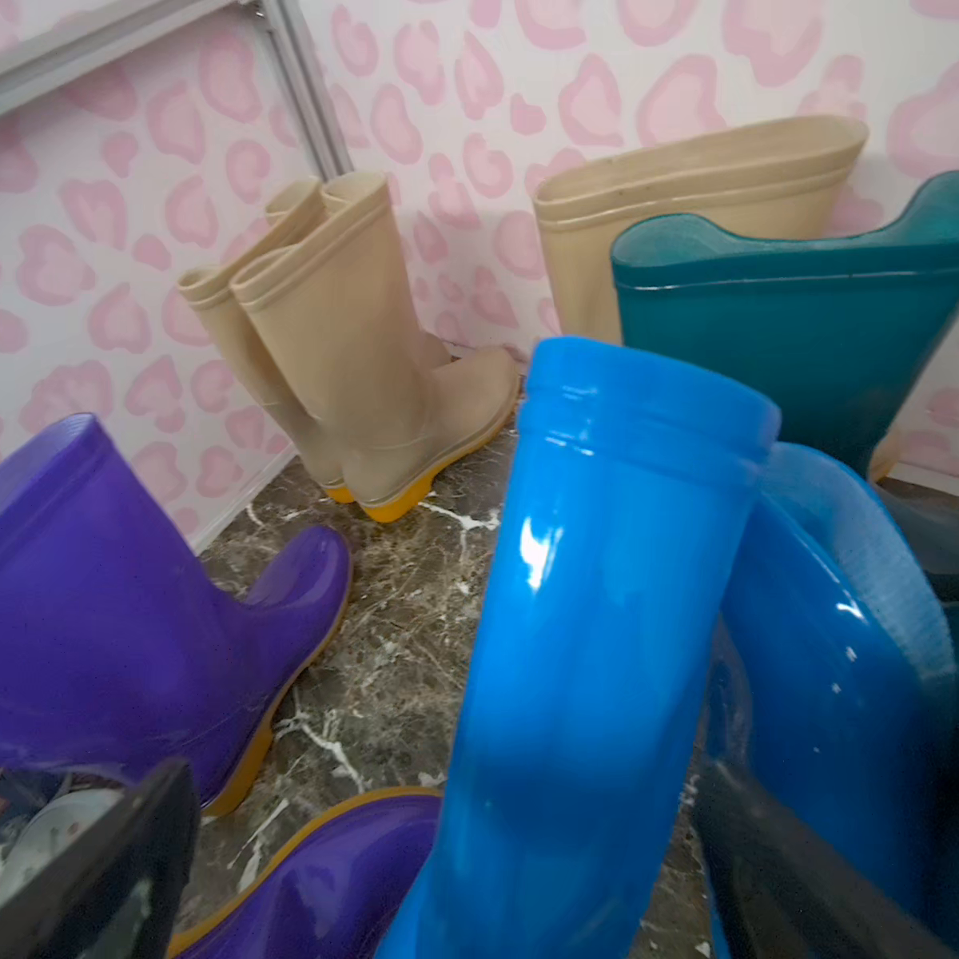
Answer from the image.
Operator: How far is the purple boot at 42,641 beyond where the jaws currently end, along the gripper axis? [centimeters] Digits only.
Robot: 15.1
Operator: State whether the purple boot at 42,641 appears left or right of the gripper.
Robot: left
